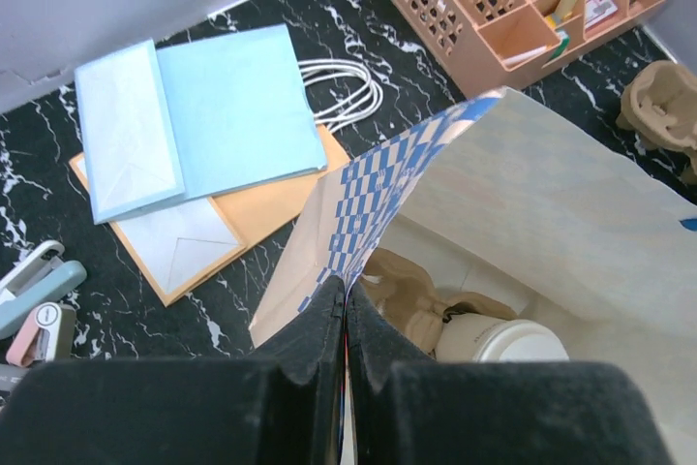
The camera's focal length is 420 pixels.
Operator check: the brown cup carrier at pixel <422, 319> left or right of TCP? right
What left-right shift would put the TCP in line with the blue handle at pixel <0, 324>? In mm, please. left: 342mm
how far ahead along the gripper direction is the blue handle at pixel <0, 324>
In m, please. 0.111m
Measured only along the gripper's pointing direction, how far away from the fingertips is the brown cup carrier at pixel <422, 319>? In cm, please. 10.8cm
